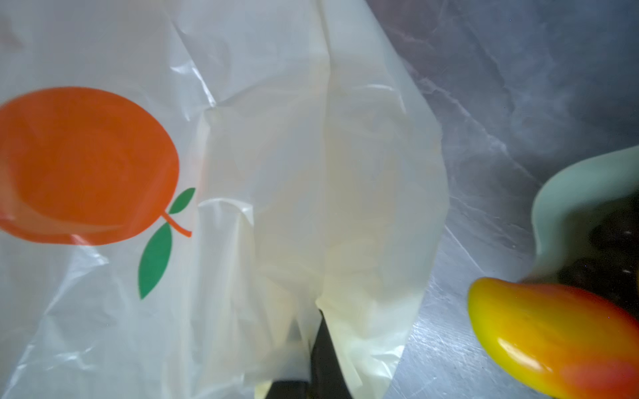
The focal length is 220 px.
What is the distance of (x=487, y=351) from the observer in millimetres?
124

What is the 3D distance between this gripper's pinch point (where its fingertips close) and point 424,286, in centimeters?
16.4

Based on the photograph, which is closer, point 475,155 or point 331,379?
point 331,379

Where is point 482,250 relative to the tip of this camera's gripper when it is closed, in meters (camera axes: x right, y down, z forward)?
(0.147, -0.006, 0.099)

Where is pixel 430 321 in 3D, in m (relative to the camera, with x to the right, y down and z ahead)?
(0.114, 0.114, 0.217)

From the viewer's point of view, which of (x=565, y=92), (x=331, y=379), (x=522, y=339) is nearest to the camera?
(x=331, y=379)

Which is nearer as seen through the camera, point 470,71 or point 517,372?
point 517,372

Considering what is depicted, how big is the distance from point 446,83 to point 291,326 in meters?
0.220

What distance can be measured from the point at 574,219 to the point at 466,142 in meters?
0.085

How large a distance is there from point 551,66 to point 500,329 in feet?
0.601

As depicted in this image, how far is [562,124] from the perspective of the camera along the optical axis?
16.7cm

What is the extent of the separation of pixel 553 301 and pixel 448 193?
0.342ft

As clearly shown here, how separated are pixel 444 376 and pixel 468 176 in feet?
0.586

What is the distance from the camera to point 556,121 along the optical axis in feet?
0.553

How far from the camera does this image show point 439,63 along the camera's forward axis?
200mm

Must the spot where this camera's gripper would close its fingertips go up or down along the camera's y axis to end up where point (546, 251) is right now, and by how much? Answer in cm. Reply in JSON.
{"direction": "up", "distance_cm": 2.0}

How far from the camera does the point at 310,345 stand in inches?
2.93

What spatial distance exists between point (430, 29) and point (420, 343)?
0.911 feet

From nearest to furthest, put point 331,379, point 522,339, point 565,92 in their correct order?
1. point 331,379
2. point 522,339
3. point 565,92

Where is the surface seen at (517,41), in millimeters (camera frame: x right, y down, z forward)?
(161, -113, 176)

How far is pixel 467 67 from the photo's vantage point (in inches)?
7.52

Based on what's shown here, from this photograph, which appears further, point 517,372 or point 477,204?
point 477,204

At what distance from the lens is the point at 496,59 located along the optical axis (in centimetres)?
18.2

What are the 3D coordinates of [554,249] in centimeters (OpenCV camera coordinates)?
(14.3, 3.0, 13.2)

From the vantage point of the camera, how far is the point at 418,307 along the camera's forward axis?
0.718 ft

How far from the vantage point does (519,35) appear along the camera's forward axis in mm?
175

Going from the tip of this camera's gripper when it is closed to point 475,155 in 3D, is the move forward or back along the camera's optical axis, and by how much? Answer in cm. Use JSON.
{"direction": "forward", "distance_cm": 9.7}
